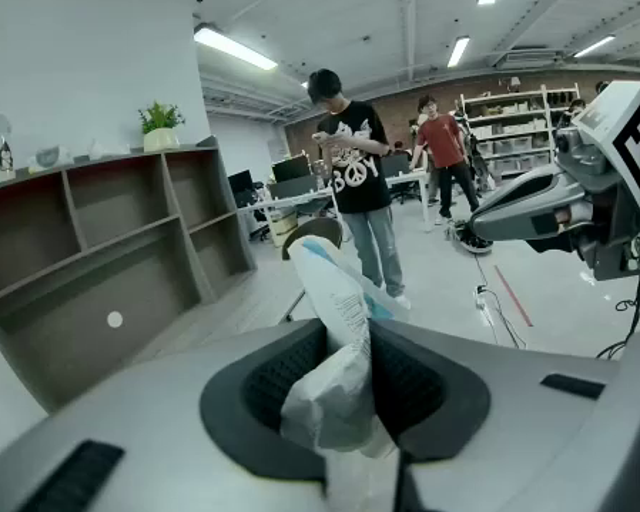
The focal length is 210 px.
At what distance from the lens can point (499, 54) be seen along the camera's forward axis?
2282mm

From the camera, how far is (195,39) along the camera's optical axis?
1094 mm

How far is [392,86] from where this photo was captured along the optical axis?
381.1cm

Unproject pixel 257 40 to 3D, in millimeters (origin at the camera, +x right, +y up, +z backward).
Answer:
(-889, 2589, -1812)

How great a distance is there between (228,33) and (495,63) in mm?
5521

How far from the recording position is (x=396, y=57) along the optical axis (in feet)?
8.908

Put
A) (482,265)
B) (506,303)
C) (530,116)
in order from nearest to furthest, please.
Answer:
1. (506,303)
2. (482,265)
3. (530,116)

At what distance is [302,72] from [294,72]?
20.4cm

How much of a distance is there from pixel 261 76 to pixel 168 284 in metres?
3.697

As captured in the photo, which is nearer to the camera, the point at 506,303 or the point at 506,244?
the point at 506,303

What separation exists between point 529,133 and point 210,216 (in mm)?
5887

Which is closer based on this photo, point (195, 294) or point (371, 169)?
point (195, 294)

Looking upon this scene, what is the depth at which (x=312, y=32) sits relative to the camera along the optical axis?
6.029ft

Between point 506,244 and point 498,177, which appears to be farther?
point 498,177

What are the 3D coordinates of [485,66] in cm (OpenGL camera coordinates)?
(375.0, 422.5, -279.3)

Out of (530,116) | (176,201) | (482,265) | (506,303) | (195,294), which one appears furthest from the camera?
(530,116)

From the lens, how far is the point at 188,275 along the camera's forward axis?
76.5 cm

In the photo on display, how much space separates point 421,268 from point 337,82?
165.7cm

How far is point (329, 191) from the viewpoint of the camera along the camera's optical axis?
2714 millimetres

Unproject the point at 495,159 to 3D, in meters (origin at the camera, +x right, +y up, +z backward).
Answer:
(3.762, 1.957, -3.362)

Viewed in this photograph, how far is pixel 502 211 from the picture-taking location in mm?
139

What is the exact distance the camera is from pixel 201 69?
6.763ft

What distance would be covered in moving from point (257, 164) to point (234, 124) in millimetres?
1045
